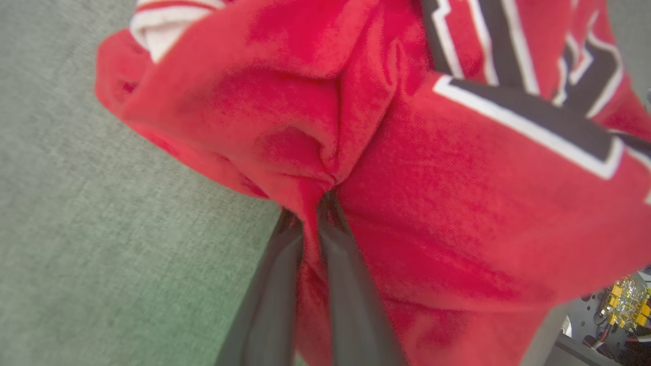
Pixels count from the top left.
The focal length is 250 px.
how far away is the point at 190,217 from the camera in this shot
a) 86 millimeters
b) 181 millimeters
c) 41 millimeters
a
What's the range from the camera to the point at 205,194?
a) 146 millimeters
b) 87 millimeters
b
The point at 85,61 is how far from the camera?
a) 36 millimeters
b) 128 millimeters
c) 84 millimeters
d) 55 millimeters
c
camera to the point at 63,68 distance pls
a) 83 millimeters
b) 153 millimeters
a
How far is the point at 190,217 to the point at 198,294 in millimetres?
27 millimeters
